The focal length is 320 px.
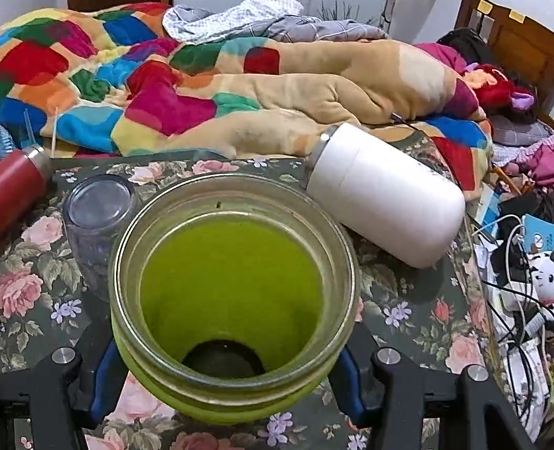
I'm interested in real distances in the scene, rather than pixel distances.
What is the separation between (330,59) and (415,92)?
0.645ft

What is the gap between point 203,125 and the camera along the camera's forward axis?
0.496m

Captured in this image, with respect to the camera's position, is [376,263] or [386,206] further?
[376,263]

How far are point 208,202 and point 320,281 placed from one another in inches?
1.39

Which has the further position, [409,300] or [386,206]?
[409,300]

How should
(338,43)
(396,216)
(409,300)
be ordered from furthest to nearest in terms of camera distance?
(338,43) > (409,300) > (396,216)

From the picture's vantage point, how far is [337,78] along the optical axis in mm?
609

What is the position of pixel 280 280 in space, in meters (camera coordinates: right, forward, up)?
(0.001, 0.093, -0.016)

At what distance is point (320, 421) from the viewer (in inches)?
7.94

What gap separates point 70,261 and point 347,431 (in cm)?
26.9

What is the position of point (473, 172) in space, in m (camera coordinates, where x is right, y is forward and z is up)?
(0.426, 0.595, 0.105)

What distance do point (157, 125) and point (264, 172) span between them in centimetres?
25.7

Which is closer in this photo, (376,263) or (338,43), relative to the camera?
(376,263)

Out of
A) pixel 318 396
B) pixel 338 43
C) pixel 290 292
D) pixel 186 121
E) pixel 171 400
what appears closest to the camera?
pixel 171 400

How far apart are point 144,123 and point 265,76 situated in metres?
0.290

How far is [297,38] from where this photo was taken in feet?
2.253

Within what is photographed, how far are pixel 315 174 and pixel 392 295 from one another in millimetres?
128

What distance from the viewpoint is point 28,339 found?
0.634ft

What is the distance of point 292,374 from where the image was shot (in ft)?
0.215

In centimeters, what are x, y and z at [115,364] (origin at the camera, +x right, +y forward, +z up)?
(-4.3, 7.5, -3.9)

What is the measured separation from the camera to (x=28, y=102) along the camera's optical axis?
1.477ft

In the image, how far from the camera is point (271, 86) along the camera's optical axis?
61.9 centimetres

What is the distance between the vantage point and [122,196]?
19.4 cm
